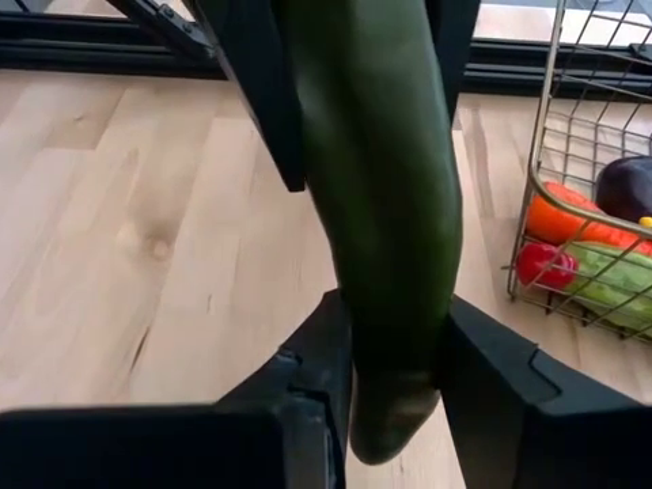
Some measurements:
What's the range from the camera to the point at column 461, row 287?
31.6cm
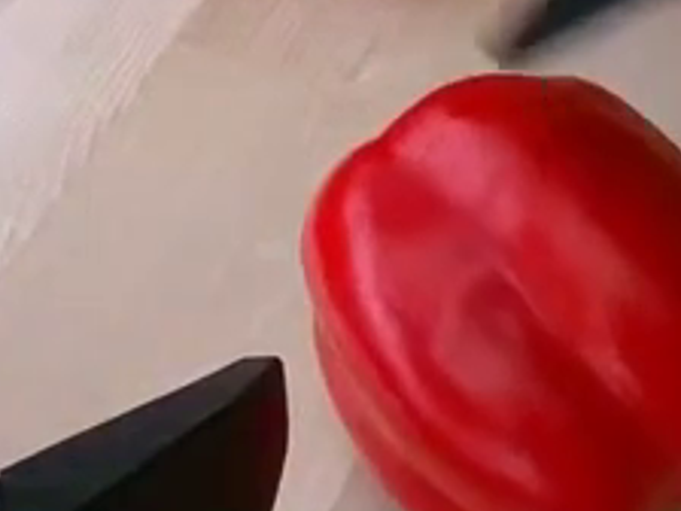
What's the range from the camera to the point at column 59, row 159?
25.7cm
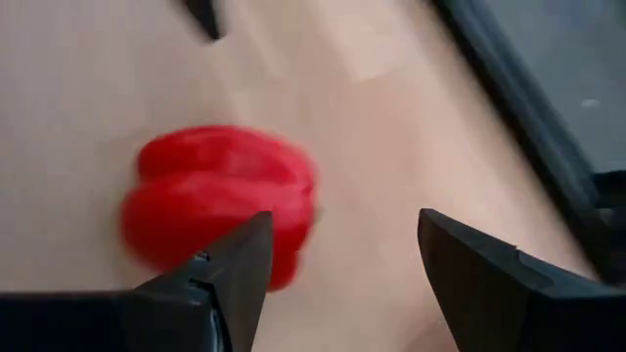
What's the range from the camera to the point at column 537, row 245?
23.2cm
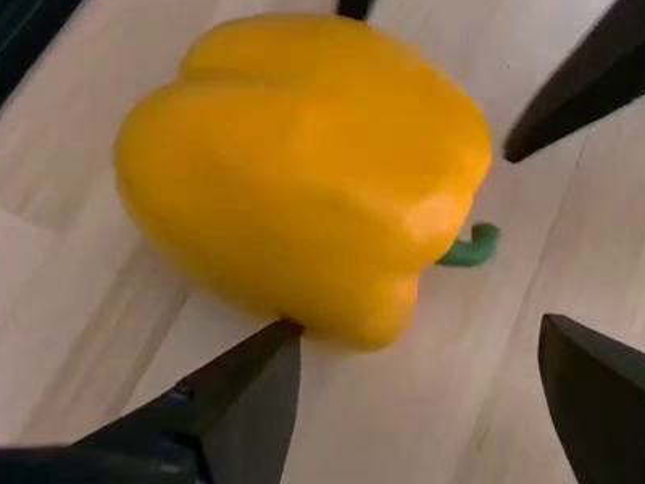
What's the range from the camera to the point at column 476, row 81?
18.4cm
